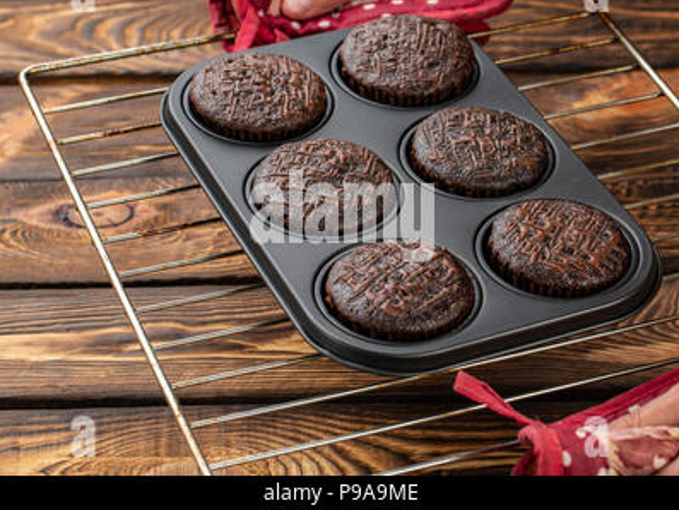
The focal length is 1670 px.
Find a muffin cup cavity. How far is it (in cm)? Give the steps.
Pixel: (382, 341)
Opposite edges: (315, 298), (478, 314)
Size in the image = sqrt((478 - 315)^2 + (314 - 298)^2) = 164 px
True size: about 8.2 cm
Depth = focal length * true size / size in the image = 1670 * 8.2 / 164 = 83.5 cm
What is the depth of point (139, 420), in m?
0.919
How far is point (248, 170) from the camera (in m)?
0.900
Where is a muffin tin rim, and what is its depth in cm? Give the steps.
Pixel: (421, 348)
Opposite edges: (161, 115), (633, 310)
Size in the image = sqrt((633 - 161)^2 + (310 - 115)^2) = 511 px
True size: about 25.5 cm
Depth = focal length * true size / size in the image = 1670 * 25.5 / 511 = 83.3 cm
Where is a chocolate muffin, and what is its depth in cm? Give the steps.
Pixel: (399, 291)
Opposite edges: (325, 286), (474, 295)
Size in the image = sqrt((474 - 325)^2 + (295 - 286)^2) = 149 px
True size: about 7.4 cm
Depth = focal length * true size / size in the image = 1670 * 7.4 / 149 = 82.9 cm
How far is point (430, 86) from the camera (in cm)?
94.6
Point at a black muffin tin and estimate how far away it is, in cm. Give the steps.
Pixel: (452, 221)
Opposite edges: (165, 125), (643, 303)
Size in the image = sqrt((643 - 165)^2 + (303 - 125)^2) = 510 px
True size: about 26.2 cm
Depth = focal length * true size / size in the image = 1670 * 26.2 / 510 = 85.8 cm
